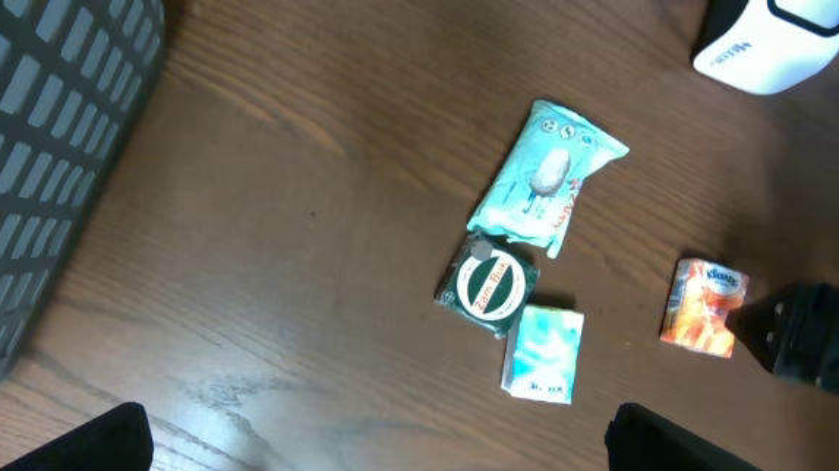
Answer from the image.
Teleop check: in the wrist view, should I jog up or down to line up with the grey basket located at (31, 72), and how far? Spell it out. up by two inches
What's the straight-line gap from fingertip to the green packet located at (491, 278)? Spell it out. twelve inches
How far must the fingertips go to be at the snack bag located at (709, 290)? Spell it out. seventeen inches
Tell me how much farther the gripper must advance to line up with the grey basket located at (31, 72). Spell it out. six inches
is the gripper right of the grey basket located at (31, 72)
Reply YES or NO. YES
